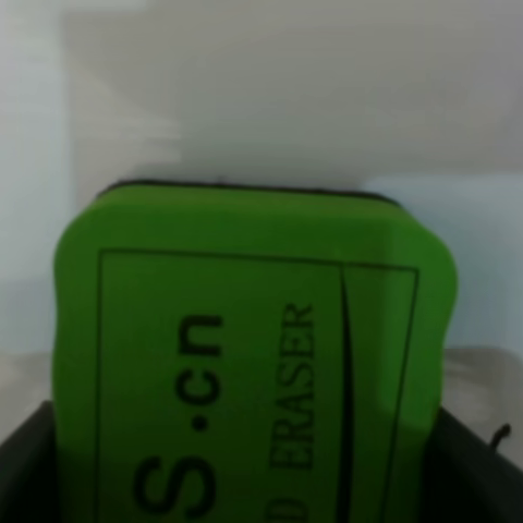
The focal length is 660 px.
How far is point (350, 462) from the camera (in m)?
0.102
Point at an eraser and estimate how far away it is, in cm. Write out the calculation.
Pixel: (254, 361)
Endpoints: (55, 351), (441, 355)
Size in the image = sqrt((441 - 55)**2 + (355 - 351)**2) = 386 px
Physical size ~ 5.7 cm
Depth = focal length * physical size / size in the image = 660 * 5.7 / 386 = 9.7 cm
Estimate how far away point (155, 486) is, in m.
0.103
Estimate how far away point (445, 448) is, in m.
0.096
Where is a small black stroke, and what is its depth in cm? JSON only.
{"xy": [501, 437], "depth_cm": 12.8}
